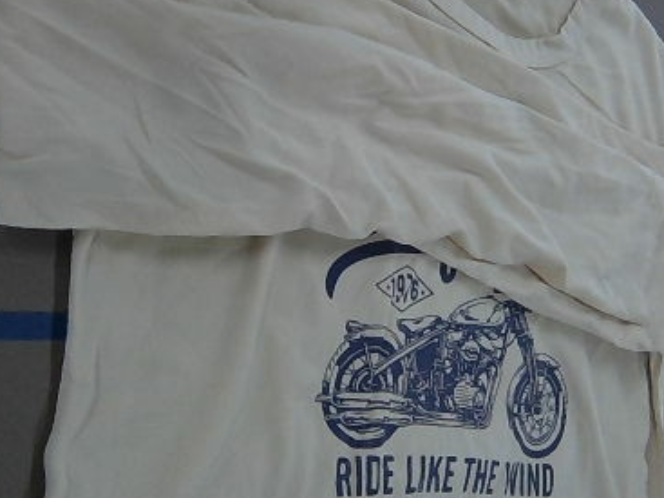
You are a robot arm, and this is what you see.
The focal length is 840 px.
the spot at (x=407, y=471) depth value:
40.9 centimeters
viewer distance to the spot at (x=469, y=160):
43.6 centimeters
the spot at (x=536, y=46) range from camera:
48.2 centimeters
3D distance between the spot at (x=266, y=448) and the spot at (x=407, y=471):
8.3 centimeters
more remote of the spot at (x=393, y=33) and the spot at (x=178, y=234):
the spot at (x=393, y=33)
spatial distance the spot at (x=529, y=124) to the spot at (x=178, y=234):
22.7 centimeters
depth of the spot at (x=266, y=448):
36.0 centimeters
the spot at (x=529, y=124) depth (from camera):
47.1 centimeters
